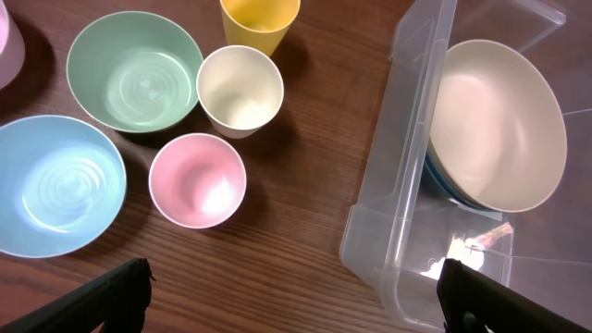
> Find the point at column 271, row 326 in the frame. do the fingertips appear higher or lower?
The fingertips are higher in the frame.
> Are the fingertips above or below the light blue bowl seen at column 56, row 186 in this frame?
In the frame, the fingertips are below the light blue bowl seen at column 56, row 186.
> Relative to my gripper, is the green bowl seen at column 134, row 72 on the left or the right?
My answer: left.
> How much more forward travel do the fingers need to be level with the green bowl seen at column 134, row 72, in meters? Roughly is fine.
That'd be 0.26 meters.
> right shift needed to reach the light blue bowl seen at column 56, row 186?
no
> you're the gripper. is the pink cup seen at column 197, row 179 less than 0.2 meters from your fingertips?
no
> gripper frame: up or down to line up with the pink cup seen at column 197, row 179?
Go down.
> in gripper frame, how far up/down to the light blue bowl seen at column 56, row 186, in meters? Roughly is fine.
Move 0.07 meters down.
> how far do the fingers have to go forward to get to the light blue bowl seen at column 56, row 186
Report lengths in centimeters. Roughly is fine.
18 centimeters in the pointing direction.
